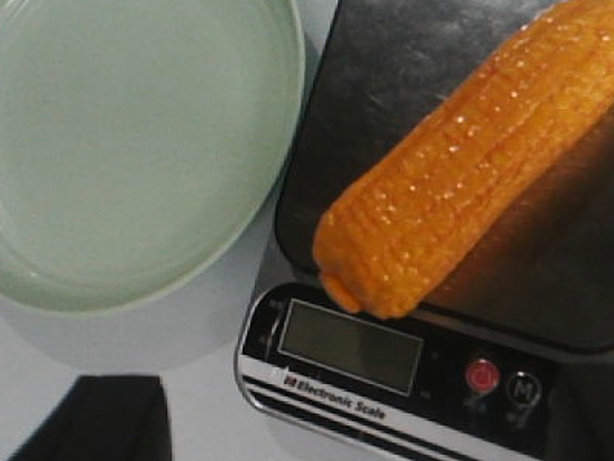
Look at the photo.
which of the spot at pixel (375, 234) and the spot at pixel (593, 380) does the camera see from farther away
The spot at pixel (375, 234)
Can you measure the spot at pixel (367, 289) to the spot at pixel (318, 392)? Answer in cm.
6.8 centimetres
Determine whether the spot at pixel (367, 289) is positioned at a distance of less than 30 centimetres from the camera. True or false?
True
Could you check which is nearer to the camera, the spot at pixel (94, 237) or the spot at pixel (255, 314)?
The spot at pixel (255, 314)
please estimate depth for the spot at pixel (338, 68)
Answer in cm.
29.1 centimetres
